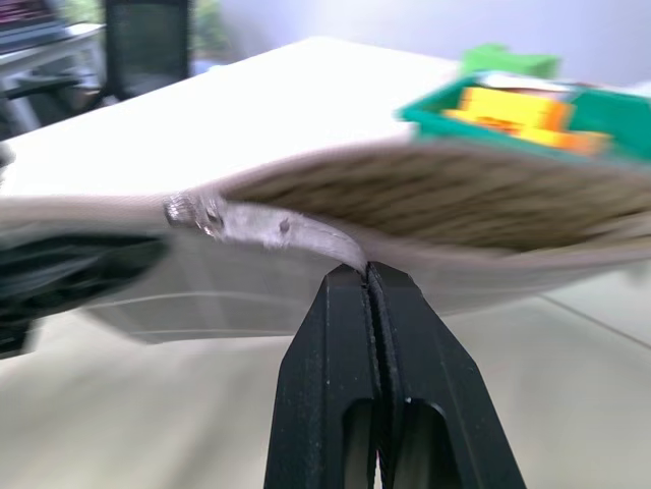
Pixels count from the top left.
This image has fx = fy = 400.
**Question:** In this picture, how far from the camera is the surface at (302, 160)?
**Answer:** 9.5 centimeters

**Question:** What margin of depth does the surface at (177, 309) have over the surface at (342, 251)?
**Answer:** 5.8 centimeters

**Question:** Which of the surface at (405, 214) and the surface at (242, 191) is the camera farther from?
**Answer:** The surface at (405, 214)

**Question:** Is the surface at (90, 291) nearer the camera than the surface at (614, 324) is?
**Answer:** Yes

**Question:** How far do you reckon the surface at (405, 214) is from the surface at (302, 160)?
**Answer:** 4.1 centimeters

